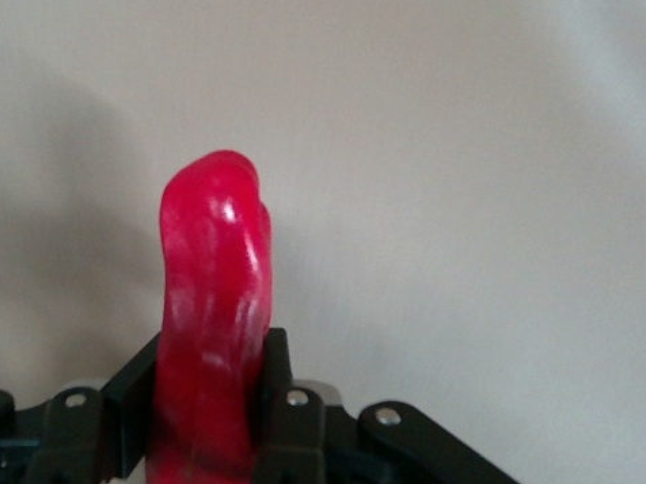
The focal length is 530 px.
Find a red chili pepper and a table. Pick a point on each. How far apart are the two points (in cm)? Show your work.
Red chili pepper: at (212, 298), depth ≈ 11.5 cm
Table: at (463, 53), depth ≈ 23.6 cm
Gap across the image ≈ 13.4 cm
Depth gap = 23.6 - 11.5 = 12.1 cm
Distance = √(gap across the image² + depth gap²) = √(13.4² + 12.1²) = 18.1 cm
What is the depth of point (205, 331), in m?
0.115
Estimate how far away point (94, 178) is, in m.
0.195
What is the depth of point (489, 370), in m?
0.258
